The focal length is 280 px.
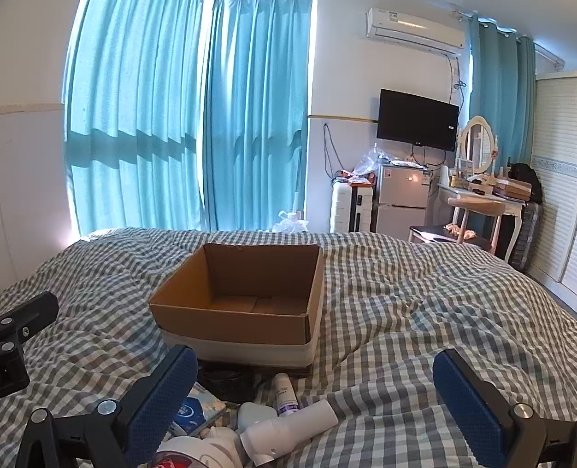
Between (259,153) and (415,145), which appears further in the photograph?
(259,153)

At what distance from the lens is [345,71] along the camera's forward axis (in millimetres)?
2109

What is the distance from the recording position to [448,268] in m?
0.628

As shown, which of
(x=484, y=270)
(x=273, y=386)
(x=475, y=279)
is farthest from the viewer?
(x=484, y=270)

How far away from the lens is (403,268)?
0.641 meters

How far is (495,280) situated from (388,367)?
1.114 ft

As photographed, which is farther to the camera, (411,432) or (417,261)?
(417,261)

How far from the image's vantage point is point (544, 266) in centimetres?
182.8

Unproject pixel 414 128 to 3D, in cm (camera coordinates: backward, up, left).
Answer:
(-213.3, 93.1, -103.9)

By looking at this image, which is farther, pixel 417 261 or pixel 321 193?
pixel 321 193

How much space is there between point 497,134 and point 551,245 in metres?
1.163

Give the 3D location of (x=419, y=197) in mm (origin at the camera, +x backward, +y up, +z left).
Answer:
(-2022, 301, -1001)

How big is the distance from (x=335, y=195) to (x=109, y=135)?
161.2cm

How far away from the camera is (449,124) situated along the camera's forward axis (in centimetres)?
208.7

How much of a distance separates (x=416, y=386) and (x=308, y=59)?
2.596 m

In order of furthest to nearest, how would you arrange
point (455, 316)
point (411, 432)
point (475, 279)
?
point (475, 279), point (455, 316), point (411, 432)

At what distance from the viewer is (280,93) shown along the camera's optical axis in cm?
229.6

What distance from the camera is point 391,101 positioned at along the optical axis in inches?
81.40

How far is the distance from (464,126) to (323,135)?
1.303 m

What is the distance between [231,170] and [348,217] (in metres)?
1.153

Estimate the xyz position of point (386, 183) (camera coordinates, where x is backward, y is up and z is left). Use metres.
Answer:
(-2.002, 0.385, -0.719)

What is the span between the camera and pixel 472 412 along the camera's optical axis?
0.059 m

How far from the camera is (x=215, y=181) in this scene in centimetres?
252.4
